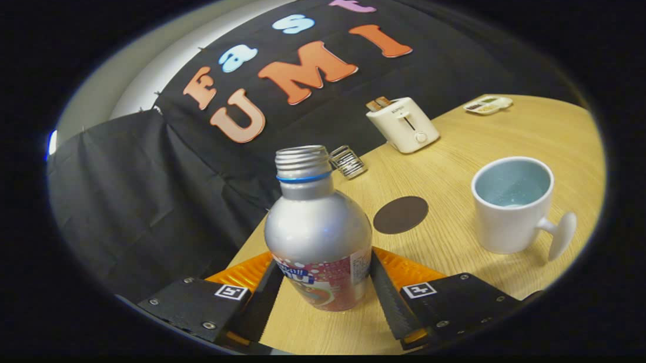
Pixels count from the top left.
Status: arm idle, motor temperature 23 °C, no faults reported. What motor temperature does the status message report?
The motor temperature is 23 °C.
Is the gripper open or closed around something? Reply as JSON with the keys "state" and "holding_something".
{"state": "closed", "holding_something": true}
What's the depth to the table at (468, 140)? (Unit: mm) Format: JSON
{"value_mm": 326}
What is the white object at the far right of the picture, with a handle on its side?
A mug
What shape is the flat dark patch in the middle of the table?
The dark patch is round, like a disc.
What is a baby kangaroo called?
A joey
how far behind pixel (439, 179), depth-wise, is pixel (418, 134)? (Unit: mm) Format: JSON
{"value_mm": 132}
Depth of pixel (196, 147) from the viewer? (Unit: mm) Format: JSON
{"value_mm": 1025}
